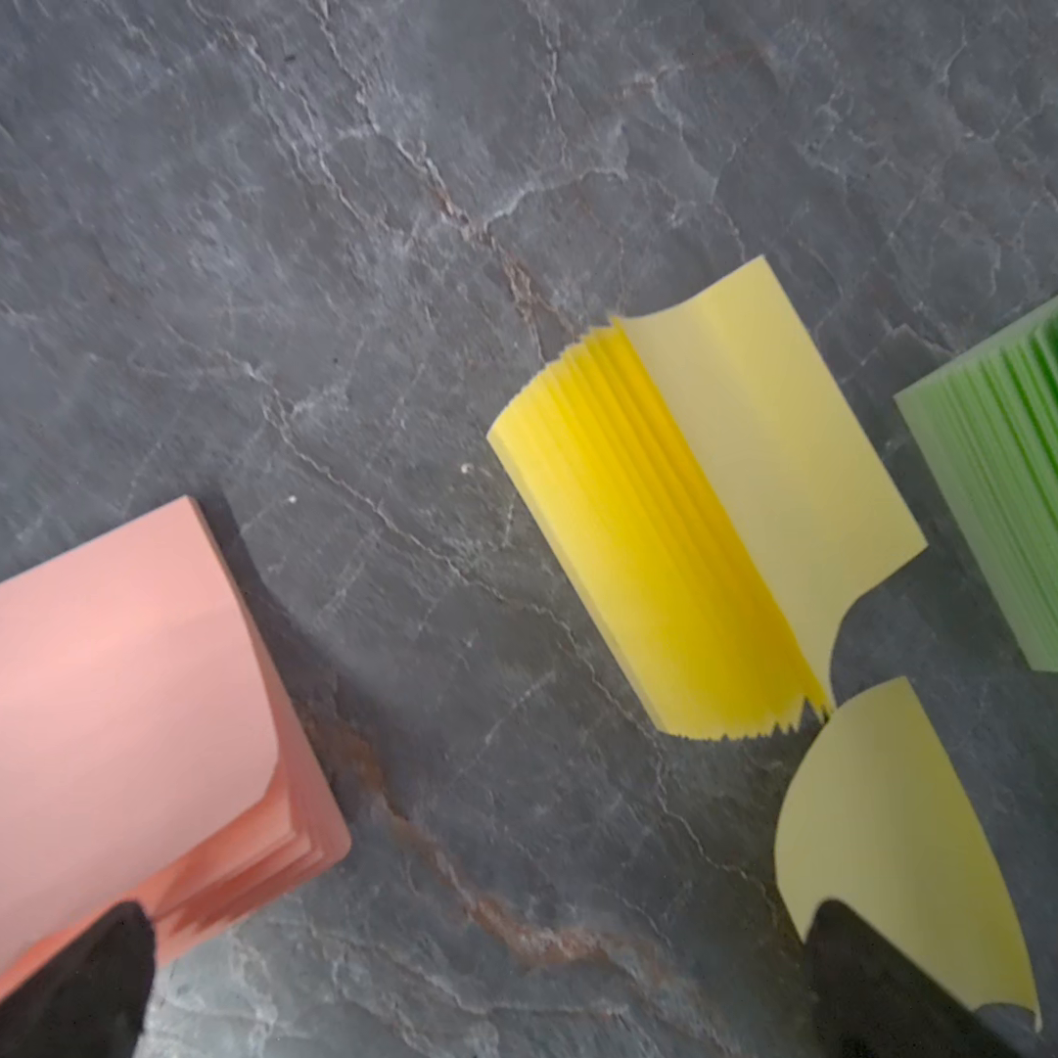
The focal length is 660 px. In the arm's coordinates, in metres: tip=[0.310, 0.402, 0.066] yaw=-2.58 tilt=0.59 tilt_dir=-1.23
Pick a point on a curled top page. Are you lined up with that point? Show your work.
Curled top page: at (698, 475)
Spot straight below the gripper: (440, 843)
Error right in the image ≈ 0.042 m
Error up in the image ≈ 0.070 m
Image right, in the arm's axes = (cos(yaw), sin(yaw)) = (cos(-2.58), sin(-2.58)) = (-0.846, -0.533)
Image up, in the arm's axes = (-sin(yaw), cos(yaw)) = (0.533, -0.846)
Move = error right · image right + error up · image up = 0.042 · (-0.846, -0.533) + 0.070 · (0.533, -0.846) = (0.002, -0.082) m
New position = tip + move = (0.310, 0.402) + (0.002, -0.082) = (0.312, 0.320) m
Distance to move = √(0.002² + (-0.082)²) = 0.082 m
Lined up (within 0.02 m)? 0.082 ≥ 0.02, so no
